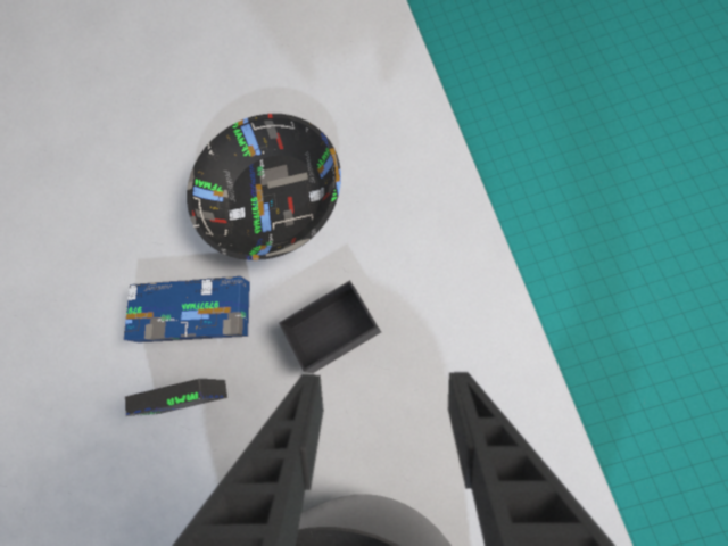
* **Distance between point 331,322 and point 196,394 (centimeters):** 11.3 centimetres
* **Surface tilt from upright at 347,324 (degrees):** 90°
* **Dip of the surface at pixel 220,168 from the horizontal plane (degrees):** 51°
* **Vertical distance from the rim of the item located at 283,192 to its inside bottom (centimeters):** 2.8 centimetres
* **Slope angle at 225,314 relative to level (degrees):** 0°
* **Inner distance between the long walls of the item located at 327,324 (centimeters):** 3.9 centimetres
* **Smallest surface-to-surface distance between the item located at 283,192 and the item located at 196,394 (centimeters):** 9.4 centimetres
